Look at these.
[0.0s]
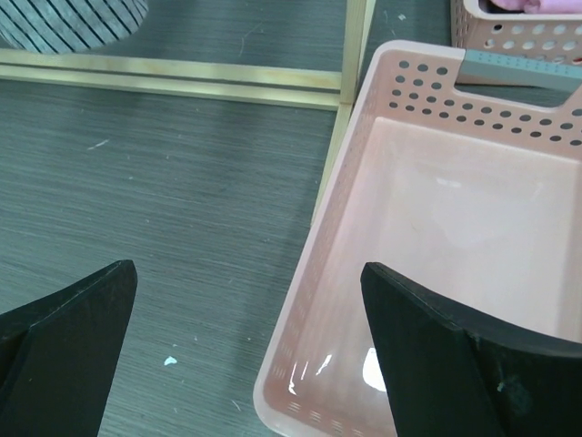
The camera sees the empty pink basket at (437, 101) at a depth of 350 mm.
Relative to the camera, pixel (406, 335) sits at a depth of 111 mm.
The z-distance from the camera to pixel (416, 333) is 105 mm.
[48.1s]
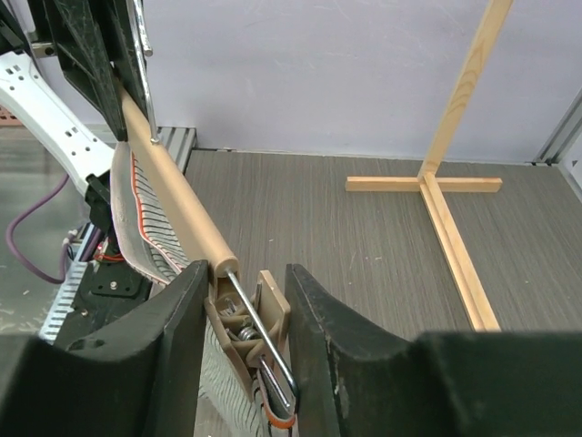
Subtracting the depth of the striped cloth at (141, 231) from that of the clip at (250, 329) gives -83 mm.
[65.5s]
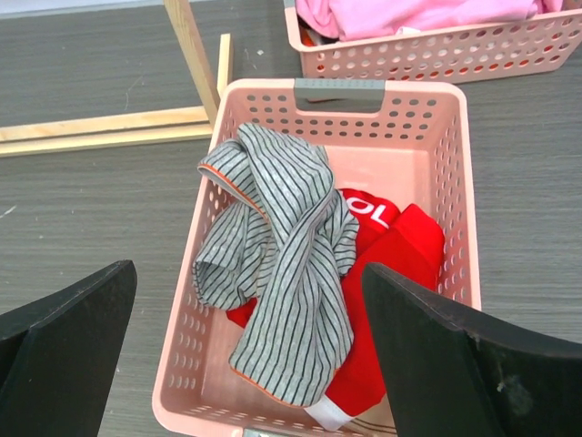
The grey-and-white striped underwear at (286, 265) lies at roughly 262 mm from the camera.
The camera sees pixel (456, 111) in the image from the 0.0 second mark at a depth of 352 mm.
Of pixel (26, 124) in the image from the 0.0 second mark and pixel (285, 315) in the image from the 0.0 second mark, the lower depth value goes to pixel (285, 315) in the image from the 0.0 second mark.
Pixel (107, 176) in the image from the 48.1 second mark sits 496 mm from the camera.
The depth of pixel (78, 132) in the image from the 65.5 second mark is 413 mm.
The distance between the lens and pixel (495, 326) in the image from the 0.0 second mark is 90 mm.
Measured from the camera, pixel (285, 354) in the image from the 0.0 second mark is 275 mm away.
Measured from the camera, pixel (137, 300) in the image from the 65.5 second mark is 369 mm away.
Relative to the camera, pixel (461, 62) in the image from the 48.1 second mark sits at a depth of 715 mm.
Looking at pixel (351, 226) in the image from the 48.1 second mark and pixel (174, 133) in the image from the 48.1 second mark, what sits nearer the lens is pixel (351, 226) in the image from the 48.1 second mark.
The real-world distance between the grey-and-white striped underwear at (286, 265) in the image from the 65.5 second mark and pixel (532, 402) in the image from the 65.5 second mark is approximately 203 mm.
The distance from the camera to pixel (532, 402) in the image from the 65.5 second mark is 64 mm.
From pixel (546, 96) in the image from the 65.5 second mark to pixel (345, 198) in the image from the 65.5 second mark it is 264 mm.
